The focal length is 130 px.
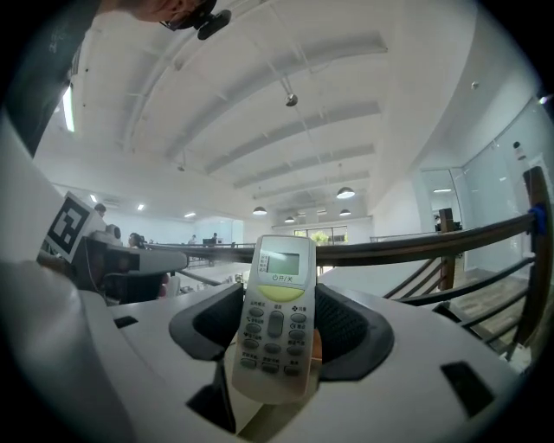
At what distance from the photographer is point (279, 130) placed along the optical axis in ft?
9.78

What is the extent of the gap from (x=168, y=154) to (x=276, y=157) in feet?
11.37

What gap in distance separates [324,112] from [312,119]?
0.34 m

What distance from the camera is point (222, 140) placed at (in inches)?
122.49

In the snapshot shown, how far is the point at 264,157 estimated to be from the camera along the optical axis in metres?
4.04

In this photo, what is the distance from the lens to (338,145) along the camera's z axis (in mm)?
3386

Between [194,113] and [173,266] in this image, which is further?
[194,113]

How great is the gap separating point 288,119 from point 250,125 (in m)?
0.93

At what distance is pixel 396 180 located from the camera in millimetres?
2427

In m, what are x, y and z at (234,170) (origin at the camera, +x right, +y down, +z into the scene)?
(-1.635, -1.911, 4.587)

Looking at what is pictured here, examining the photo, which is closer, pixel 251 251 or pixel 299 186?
pixel 251 251

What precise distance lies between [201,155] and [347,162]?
4.83 metres

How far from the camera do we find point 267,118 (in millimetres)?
2572

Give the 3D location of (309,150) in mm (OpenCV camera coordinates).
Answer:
(978, -2195, 3705)

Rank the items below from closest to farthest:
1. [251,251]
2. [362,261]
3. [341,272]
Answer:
1. [362,261]
2. [251,251]
3. [341,272]

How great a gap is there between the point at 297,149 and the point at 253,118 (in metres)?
1.64

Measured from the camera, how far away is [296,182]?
217.61 inches

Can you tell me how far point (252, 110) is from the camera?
2.31 m

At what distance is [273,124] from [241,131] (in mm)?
842

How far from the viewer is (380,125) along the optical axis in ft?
7.72

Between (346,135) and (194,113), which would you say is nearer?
(194,113)

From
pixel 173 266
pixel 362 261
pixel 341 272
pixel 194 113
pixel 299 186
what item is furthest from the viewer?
pixel 299 186

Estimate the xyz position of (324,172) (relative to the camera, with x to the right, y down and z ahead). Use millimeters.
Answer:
(1746, -1826, 4620)
